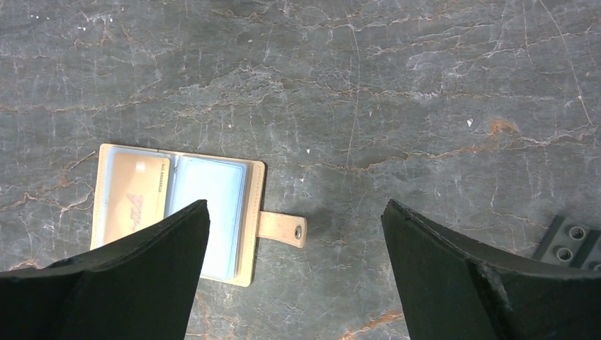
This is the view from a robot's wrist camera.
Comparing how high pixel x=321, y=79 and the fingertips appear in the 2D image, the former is higher.
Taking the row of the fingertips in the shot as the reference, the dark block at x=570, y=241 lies below it.
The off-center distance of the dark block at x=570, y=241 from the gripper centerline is 7 inches right.
